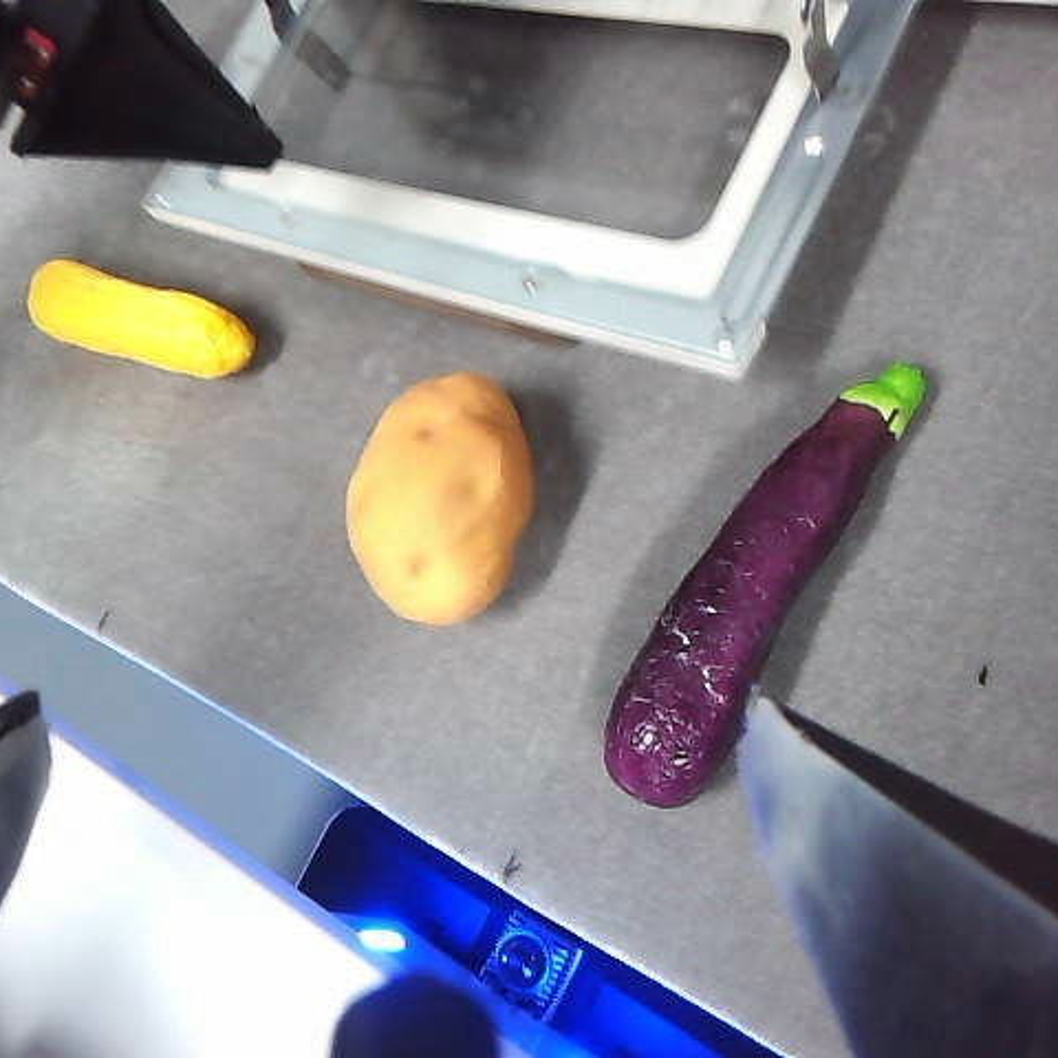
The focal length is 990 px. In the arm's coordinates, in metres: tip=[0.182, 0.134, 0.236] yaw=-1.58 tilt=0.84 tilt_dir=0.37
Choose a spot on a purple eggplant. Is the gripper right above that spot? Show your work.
Purple eggplant: pixel (682, 695)
Where the gripper would land: (657, 852)
Gap right in the image: about 0.018 m
Gap up in the image: about 0.042 m
Image right, in the arm's axes = (cos(yaw), sin(yaw)) = (cos(-1.58), sin(-1.58)) = (-0.009, -1.000)
Image up, in the arm's axes = (-sin(yaw), cos(yaw)) = (1.000, -0.009)
Move = gap right * image right + gap up * image up = 0.018 * (-0.009, -1.000) + 0.042 * (1.000, -0.009) = (0.042, -0.018) m
Goal = tip + move = (0.182, 0.134) + (0.042, -0.018) = (0.224, 0.116) m
Distance to move = sqrt(0.042^2 + (-0.018)^2) = 0.046 m
Lined up (within 0.02 m)? 0.046 >= 0.02, so no
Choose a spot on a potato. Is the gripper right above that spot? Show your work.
Potato: pixel (441, 479)
Where the gripper would land: (657, 852)
Gap right in the image: about -0.051 m
Gap up in the image: about 0.118 m
Image right, in the arm's axes = (cos(yaw), sin(yaw)) = (cos(-1.58), sin(-1.58)) = (-0.009, -1.000)
Image up, in the arm's axes = (-sin(yaw), cos(yaw)) = (1.000, -0.009)
Move = gap right * image right + gap up * image up = -0.051 * (-0.009, -1.000) + 0.118 * (1.000, -0.009) = (0.118, 0.050) m
Goal = tip + move = (0.182, 0.134) + (0.118, 0.050) = (0.300, 0.184) m
Distance to move = sqrt(0.118^2 + 0.050^2) = 0.128 m
Lined up (within 0.02 m)? 0.128 >= 0.02, so no
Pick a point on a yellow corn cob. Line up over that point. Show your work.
Yellow corn cob: pixel (84, 307)
Where the gripper would land: (657, 852)
Gap right in the image: about -0.237 m
Gap up in the image: about 0.249 m
Image right, in the arm's axes = (cos(yaw), sin(yaw)) = (cos(-1.58), sin(-1.58)) = (-0.009, -1.000)
Image up, in the arm's axes = (-sin(yaw), cos(yaw)) = (1.000, -0.009)
Move = gap right * image right + gap up * image up = -0.237 * (-0.009, -1.000) + 0.249 * (1.000, -0.009) = (0.251, 0.235) m
Goal = tip + move = (0.182, 0.134) + (0.251, 0.235) = (0.433, 0.369) m
Distance to move = sqrt(0.251^2 + 0.235^2) = 0.344 m
Lined up before the move (within 0.02 m)? 0.344 >= 0.02, so no
